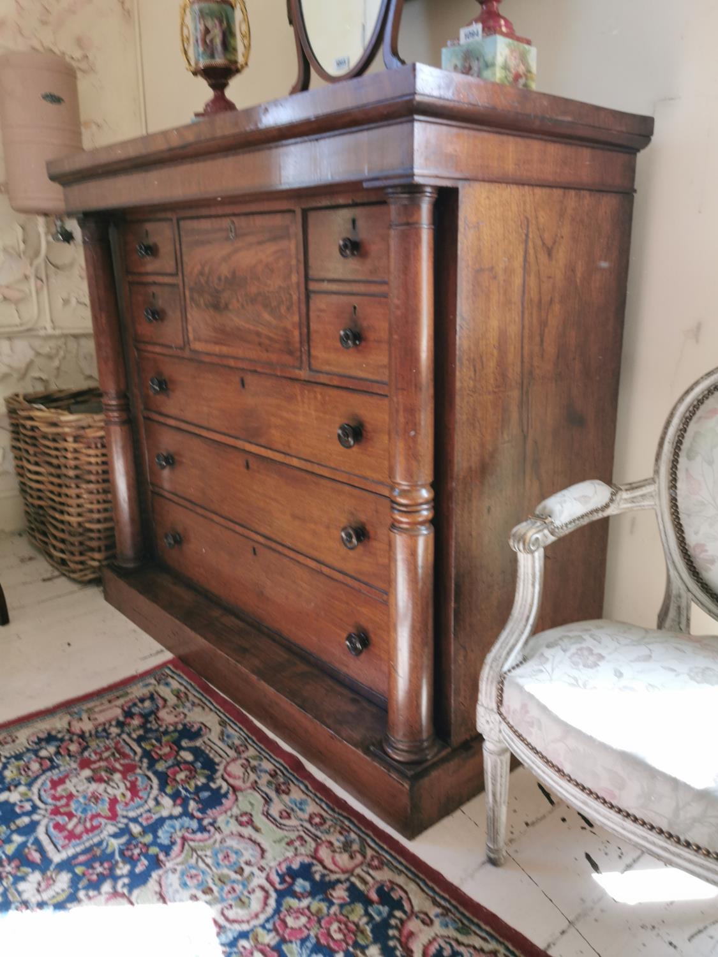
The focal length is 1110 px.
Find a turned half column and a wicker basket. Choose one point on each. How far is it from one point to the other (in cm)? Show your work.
Turned half column: pixel (413, 478), depth ≈ 170.9 cm
Wicker basket: pixel (64, 478), depth ≈ 275.1 cm
Difference across the image ≈ 81.0 cm
Depth difference = 275.1 − 170.9 = 104.2 cm
Distance = √(difference across the image² + depth difference²) = √(81.0² + 104.2²) = 132.0 cm
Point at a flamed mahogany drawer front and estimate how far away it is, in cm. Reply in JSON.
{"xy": [274, 411], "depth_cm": 205.8}
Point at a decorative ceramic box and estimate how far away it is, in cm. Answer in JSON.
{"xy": [494, 60], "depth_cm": 178.6}
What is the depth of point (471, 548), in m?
1.800
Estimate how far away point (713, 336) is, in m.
1.932
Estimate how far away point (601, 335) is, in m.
1.937
